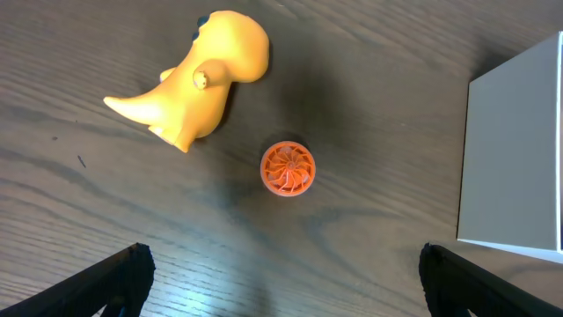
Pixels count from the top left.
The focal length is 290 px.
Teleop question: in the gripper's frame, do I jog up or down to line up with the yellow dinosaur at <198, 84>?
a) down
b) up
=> b
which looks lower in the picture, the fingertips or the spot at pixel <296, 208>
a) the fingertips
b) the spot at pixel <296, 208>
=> a
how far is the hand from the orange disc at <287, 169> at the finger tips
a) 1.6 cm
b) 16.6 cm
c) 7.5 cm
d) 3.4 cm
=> b
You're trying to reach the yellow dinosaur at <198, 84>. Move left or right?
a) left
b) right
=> a
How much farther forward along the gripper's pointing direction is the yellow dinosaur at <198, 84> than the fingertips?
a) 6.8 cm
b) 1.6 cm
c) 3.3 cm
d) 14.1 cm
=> d
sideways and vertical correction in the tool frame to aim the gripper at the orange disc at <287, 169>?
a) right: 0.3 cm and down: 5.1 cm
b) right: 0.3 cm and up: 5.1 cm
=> a
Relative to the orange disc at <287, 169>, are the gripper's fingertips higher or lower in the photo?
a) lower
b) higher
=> a
